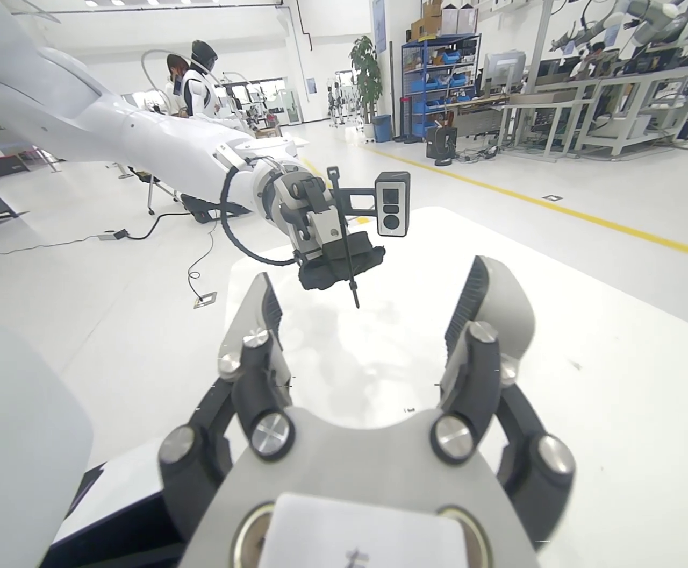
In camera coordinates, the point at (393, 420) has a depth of 0.26 m.
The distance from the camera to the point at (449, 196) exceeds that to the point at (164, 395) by 1.42 m.
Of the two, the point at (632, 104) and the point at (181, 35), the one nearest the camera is the point at (632, 104).
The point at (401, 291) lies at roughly 0.42 m from the camera.
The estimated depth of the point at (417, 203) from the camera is 2.44 m.
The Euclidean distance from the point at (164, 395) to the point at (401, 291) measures 1.27 m.
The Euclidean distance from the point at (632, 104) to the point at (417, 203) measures 2.57 m.
